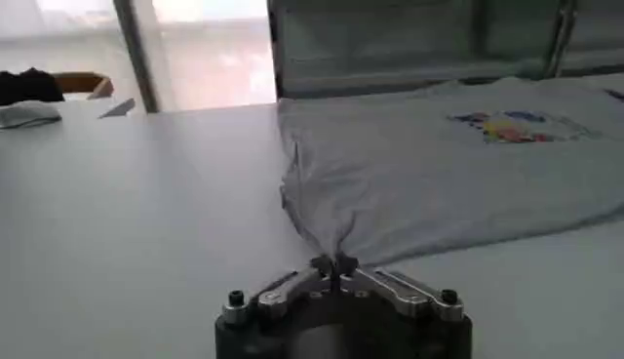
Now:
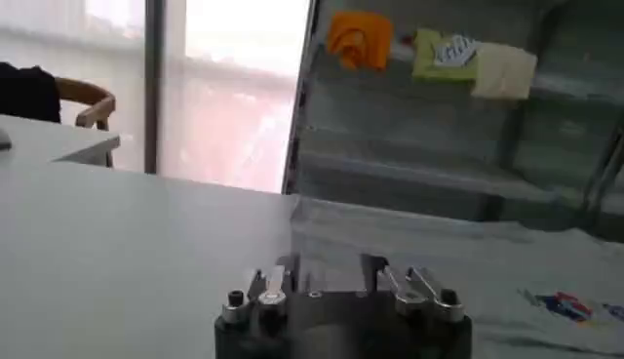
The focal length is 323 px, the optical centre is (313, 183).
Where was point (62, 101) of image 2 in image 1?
[65, 95]
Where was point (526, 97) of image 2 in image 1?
out of view
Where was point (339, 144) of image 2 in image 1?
[319, 69]
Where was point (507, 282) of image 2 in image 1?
[437, 115]
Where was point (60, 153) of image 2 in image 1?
[97, 114]
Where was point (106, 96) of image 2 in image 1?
[101, 79]
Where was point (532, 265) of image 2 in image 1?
[462, 104]
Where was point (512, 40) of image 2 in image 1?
out of view
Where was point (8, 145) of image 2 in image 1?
[57, 118]
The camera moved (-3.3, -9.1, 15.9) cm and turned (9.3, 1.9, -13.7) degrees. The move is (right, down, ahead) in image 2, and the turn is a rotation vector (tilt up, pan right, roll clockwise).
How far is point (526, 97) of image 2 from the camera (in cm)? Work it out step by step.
Same point in image 1: out of view, so can't triangulate
Depth by eye ≈ 100.1 cm
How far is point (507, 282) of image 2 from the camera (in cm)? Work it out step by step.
Same point in image 1: (437, 115)
Lens distortion: small
Corrected for the turn = (437, 115) rotated by (-9.3, -1.9, 13.7) degrees = (429, 197)
Shift in y = 197 - 282 = -85 px
Pixels from centre = 197 - 183 = 14 px
Depth = (focal length × move down - pixels from centre × move ahead) / shift = (323 × (-9.1) - 14 × 15.9) / (-85) = (-2939.3 - 222.6) / (-85) = -3161.9 / (-85) = 37.2 cm
